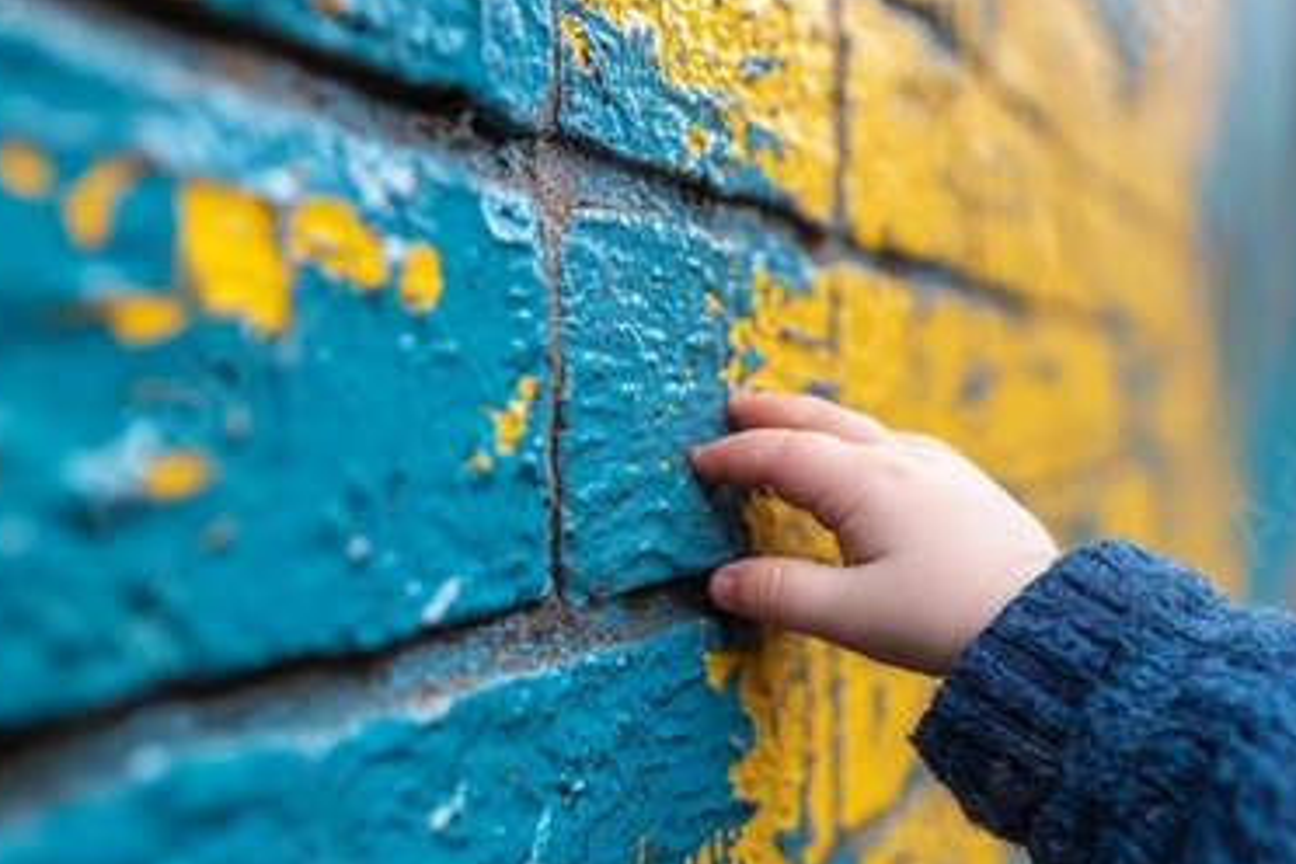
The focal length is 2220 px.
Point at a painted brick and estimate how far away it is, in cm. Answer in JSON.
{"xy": [653, 384], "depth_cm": 44.4}
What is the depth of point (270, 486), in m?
0.329
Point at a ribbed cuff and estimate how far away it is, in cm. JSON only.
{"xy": [1074, 705], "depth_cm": 43.2}
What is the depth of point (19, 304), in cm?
29.6
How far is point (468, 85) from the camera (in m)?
0.372
